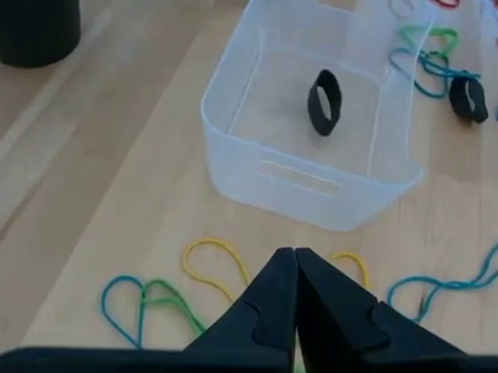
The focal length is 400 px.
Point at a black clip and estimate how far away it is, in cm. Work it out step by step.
Pixel: (323, 124)
Edge pixels: (307, 102), (341, 102)
Size in pixels = 341 − 307 = 34 px
Physical size ≈ 3.0 cm
Depth = focal length × physical size / size in pixels = 400 × 3.0 / 34 = 35.3 cm
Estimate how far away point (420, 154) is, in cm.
34.9
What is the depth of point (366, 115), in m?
0.363
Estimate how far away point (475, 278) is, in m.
0.297
